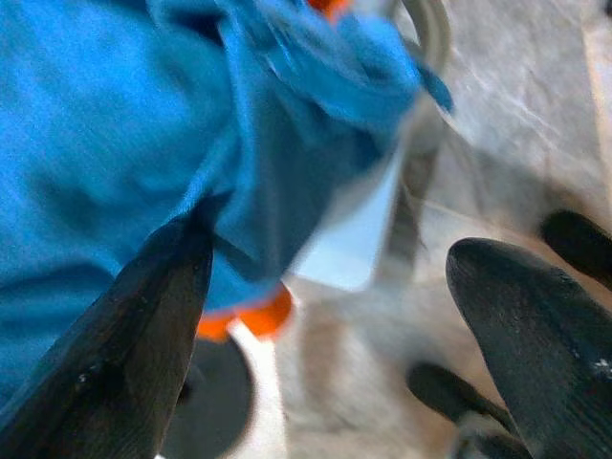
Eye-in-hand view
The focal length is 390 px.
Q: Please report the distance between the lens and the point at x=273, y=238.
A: Close to 4.2 inches.
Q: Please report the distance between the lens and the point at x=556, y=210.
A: Close to 24.1 inches.
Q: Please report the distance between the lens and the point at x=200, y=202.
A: Close to 3.6 inches.
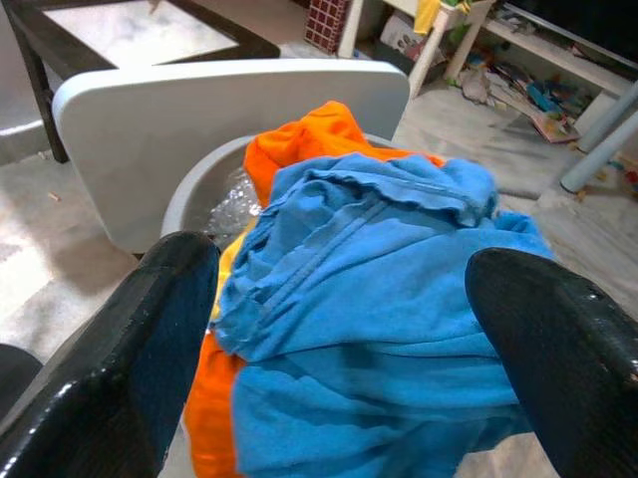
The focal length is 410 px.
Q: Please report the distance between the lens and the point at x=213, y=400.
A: Close to 9.3 inches.
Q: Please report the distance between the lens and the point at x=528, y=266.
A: Close to 3.3 inches.
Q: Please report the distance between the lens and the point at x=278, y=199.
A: Close to 11.2 inches.
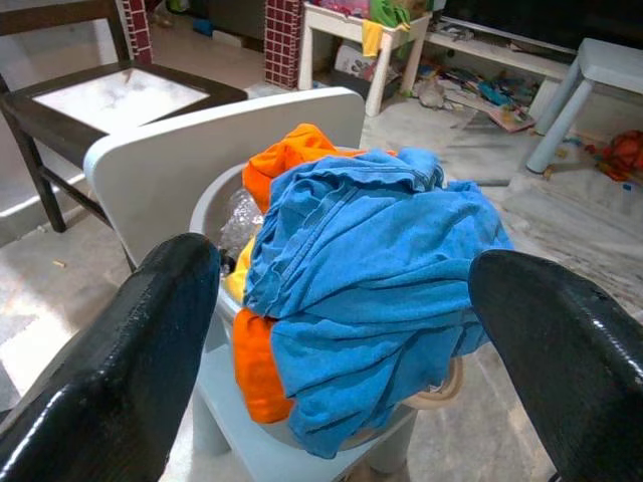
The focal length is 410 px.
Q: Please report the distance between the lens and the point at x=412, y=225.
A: Close to 13.1 inches.
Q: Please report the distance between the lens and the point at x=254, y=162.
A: Close to 16.1 inches.
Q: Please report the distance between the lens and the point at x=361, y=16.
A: Close to 68.7 inches.
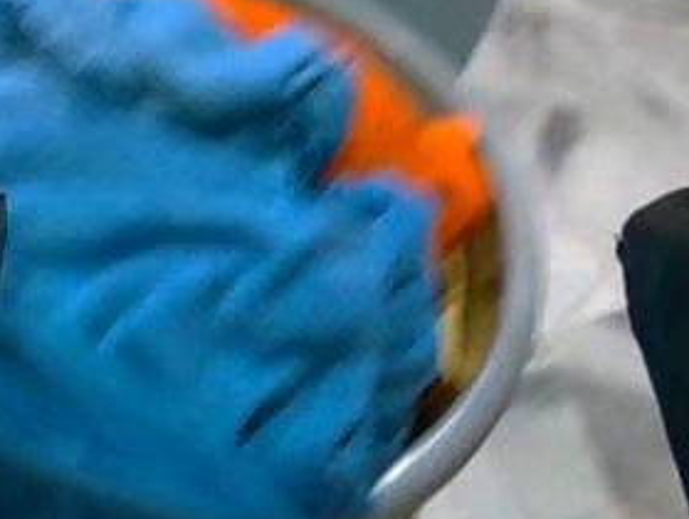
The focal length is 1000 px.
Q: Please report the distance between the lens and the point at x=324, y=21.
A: Close to 19.6 inches.
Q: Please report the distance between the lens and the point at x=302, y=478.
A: Close to 11.1 inches.
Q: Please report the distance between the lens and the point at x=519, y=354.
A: Close to 15.0 inches.
